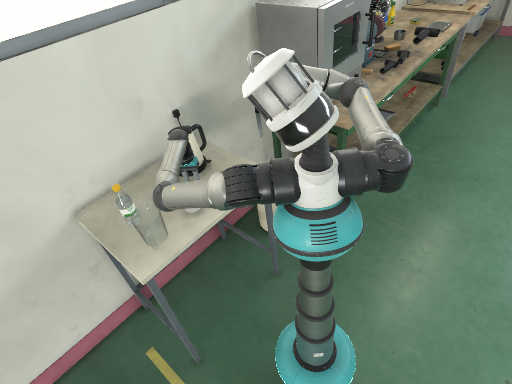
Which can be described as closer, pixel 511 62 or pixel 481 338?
pixel 481 338

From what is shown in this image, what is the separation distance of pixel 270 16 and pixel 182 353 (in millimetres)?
2019

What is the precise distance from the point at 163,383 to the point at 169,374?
51mm

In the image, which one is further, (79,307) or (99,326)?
(99,326)

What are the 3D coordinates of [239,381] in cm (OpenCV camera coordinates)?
(-9.0, 103.1, 175.6)

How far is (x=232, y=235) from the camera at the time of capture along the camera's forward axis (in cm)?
253.1

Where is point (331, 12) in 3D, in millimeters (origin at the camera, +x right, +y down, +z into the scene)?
(388, -923, 1660)

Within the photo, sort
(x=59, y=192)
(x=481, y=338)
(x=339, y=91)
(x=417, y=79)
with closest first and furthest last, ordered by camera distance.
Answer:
(x=339, y=91) < (x=59, y=192) < (x=481, y=338) < (x=417, y=79)

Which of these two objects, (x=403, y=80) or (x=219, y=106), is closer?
(x=219, y=106)

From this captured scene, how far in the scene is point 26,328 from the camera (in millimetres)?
1617

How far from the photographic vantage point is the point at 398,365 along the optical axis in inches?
67.83

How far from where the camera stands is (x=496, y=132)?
309.7 cm

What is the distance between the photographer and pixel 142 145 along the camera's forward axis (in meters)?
1.71

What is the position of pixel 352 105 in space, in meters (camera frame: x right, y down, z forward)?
(0.271, -0.243, 0.907)

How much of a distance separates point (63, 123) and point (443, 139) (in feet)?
10.36

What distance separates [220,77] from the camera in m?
1.93

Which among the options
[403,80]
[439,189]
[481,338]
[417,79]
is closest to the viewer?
[481,338]

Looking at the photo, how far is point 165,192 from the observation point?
0.93 metres

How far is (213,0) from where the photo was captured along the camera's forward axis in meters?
1.70

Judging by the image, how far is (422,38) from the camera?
2596 millimetres

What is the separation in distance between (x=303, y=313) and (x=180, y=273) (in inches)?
54.58

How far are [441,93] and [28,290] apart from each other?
394.7 cm

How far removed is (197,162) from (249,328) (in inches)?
47.74
